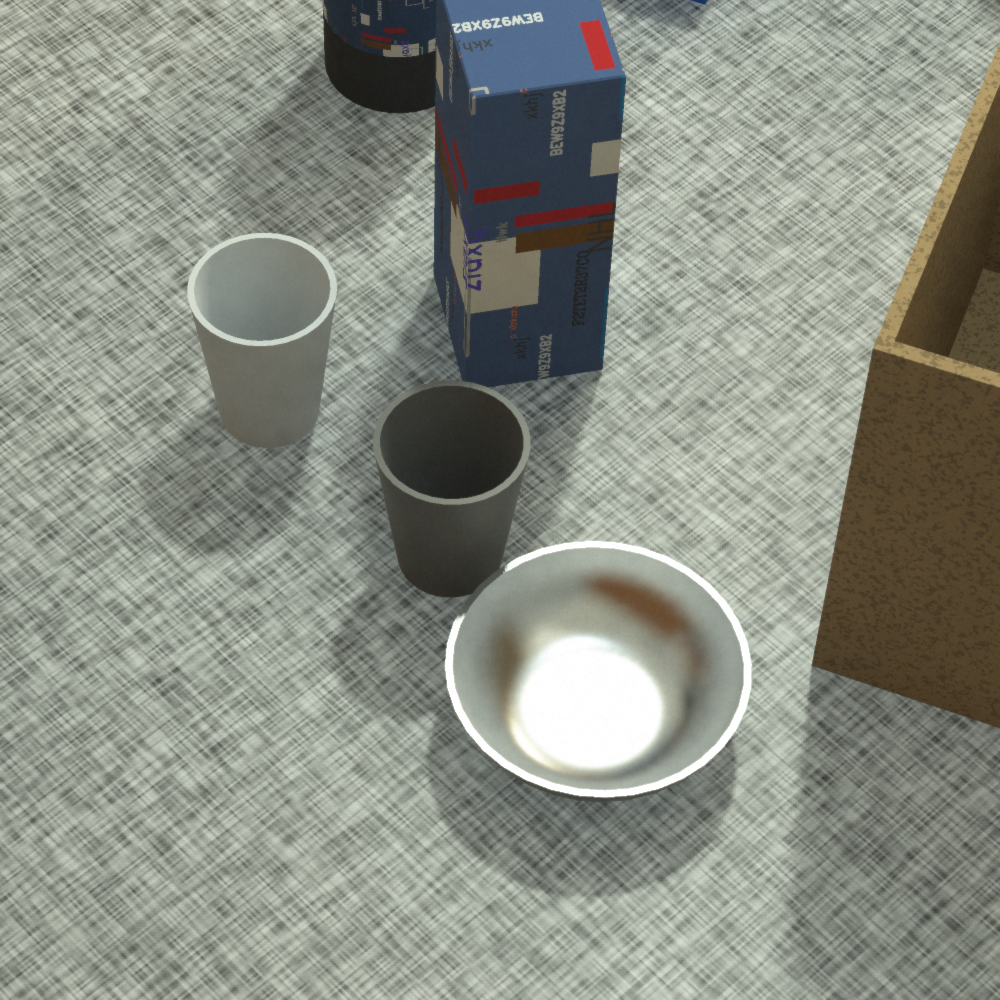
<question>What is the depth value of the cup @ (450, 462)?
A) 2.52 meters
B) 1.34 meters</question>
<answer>B</answer>
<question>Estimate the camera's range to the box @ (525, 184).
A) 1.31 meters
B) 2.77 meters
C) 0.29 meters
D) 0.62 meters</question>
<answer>A</answer>
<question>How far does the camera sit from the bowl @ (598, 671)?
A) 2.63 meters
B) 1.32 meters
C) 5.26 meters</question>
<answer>B</answer>
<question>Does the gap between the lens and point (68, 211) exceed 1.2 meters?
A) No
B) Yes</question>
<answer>B</answer>
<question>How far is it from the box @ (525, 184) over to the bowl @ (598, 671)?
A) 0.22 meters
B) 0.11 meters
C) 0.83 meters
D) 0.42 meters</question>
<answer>A</answer>
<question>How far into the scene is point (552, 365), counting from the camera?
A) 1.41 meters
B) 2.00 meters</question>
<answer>A</answer>
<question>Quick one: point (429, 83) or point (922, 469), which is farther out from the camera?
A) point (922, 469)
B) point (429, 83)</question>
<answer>B</answer>
